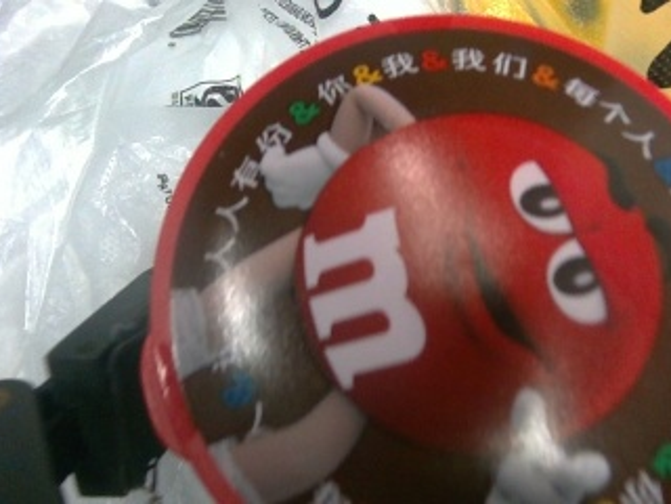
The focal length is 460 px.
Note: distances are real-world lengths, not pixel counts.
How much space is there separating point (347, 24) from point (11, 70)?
84 mm

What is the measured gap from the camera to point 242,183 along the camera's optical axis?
46 mm

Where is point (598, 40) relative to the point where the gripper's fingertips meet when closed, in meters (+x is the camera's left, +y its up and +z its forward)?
(-0.053, 0.061, 0.001)

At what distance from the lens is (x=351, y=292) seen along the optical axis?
0.141 ft

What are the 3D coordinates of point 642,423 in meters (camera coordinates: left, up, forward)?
(-0.028, -0.015, 0.039)

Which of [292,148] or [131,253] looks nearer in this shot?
[292,148]

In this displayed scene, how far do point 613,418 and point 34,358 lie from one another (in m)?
0.109

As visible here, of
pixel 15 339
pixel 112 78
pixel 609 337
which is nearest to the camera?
pixel 609 337

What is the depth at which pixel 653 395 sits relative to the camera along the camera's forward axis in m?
0.040

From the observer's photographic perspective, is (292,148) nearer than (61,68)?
Yes

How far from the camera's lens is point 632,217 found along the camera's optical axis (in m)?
0.044

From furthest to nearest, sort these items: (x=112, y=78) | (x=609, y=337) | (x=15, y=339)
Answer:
1. (x=112, y=78)
2. (x=15, y=339)
3. (x=609, y=337)

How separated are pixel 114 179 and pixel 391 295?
0.095 meters

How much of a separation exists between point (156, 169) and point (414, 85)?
0.287 feet

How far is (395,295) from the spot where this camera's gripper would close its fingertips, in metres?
0.070

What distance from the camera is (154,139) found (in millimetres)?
119

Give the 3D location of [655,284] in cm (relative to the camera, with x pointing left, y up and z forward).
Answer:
(-3.1, -0.3, 4.2)

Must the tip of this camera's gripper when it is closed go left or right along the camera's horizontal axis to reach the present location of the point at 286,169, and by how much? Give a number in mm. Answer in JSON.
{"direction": "left", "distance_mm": 20}

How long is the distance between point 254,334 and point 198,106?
0.326 ft

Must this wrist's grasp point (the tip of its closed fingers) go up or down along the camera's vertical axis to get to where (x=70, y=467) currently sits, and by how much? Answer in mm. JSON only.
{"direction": "down", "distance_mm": 17}

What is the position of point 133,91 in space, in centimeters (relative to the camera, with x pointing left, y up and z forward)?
(5.3, 4.2, 12.2)

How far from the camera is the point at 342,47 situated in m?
0.050

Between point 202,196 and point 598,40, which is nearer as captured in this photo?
point 202,196

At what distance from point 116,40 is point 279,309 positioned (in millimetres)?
110

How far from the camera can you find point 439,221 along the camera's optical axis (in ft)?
0.146

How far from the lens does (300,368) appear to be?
0.140 ft

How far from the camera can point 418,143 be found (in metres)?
0.047
